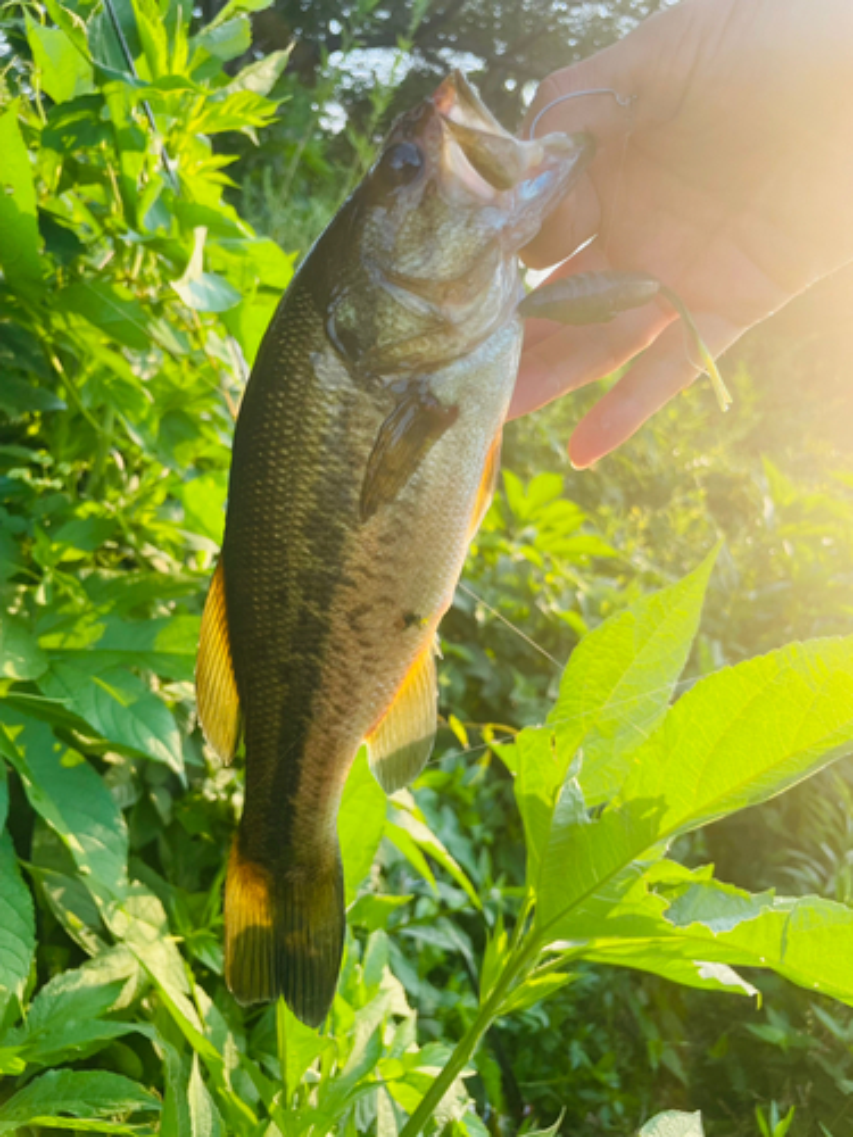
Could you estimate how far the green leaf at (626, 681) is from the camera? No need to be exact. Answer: 42 cm.
